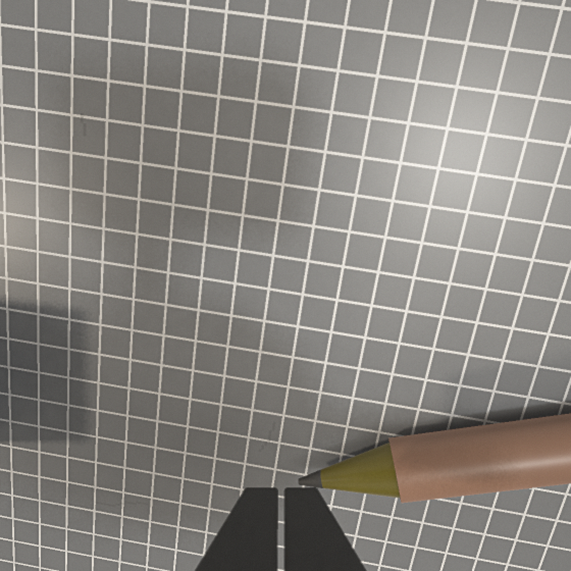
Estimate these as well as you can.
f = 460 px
range to the point at [202, 167] ... 11 cm.
range to the marker at [458, 462] ... 11 cm.
range to the point at [410, 126] ... 10 cm.
range to the point at [95, 45] ... 11 cm.
